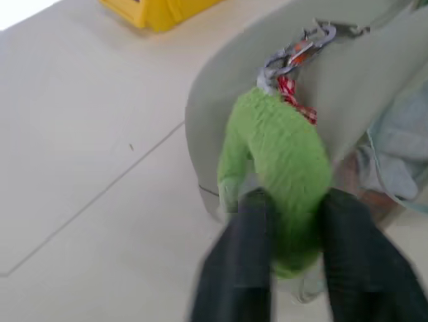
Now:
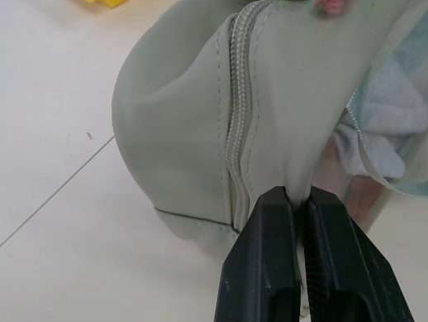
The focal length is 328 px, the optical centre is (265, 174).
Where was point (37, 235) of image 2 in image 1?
[82, 232]
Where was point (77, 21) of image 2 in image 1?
[126, 45]
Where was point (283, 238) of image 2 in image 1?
on the gripper
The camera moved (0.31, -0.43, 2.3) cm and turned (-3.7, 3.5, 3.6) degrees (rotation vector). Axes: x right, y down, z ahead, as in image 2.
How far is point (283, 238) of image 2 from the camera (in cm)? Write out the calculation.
Same point in image 1: it moves with the camera, so can't triangulate
Depth by eye ~ 6.9 cm
